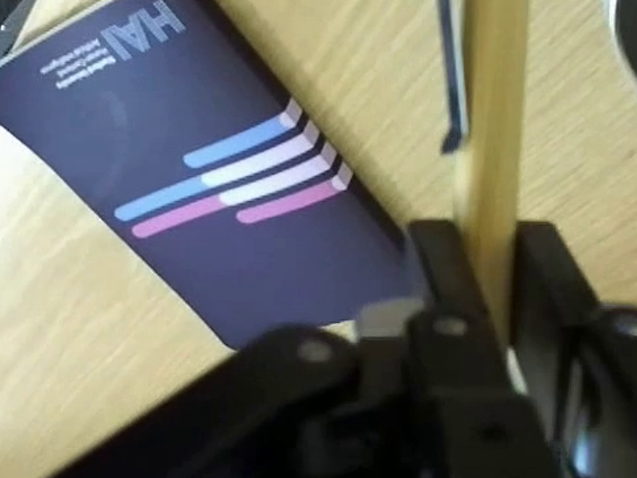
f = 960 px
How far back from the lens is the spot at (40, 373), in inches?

26.3 inches

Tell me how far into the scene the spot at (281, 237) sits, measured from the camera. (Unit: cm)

48.7 centimeters

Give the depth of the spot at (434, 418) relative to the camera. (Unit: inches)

4.0 inches

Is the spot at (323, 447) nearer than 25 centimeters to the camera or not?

yes

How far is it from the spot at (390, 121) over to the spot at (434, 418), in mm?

335 millimeters

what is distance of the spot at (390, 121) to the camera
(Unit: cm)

42.9 centimeters

